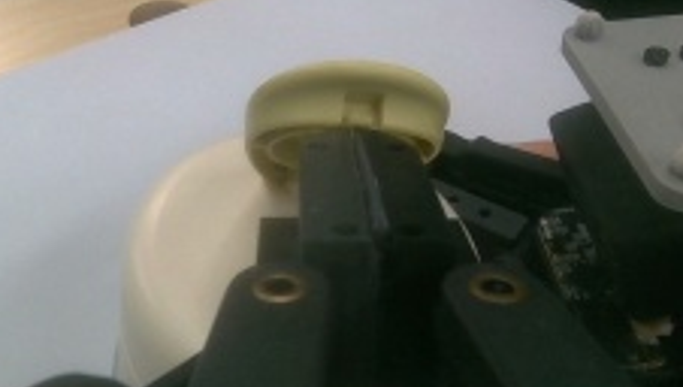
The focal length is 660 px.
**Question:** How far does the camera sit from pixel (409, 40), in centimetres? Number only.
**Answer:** 41.7

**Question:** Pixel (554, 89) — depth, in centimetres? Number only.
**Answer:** 41.3

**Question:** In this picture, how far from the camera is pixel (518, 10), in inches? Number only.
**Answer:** 18.6

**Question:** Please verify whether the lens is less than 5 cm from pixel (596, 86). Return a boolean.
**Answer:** false

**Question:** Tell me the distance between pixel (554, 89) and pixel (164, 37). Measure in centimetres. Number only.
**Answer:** 23.9

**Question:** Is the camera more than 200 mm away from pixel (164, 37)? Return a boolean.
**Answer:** true

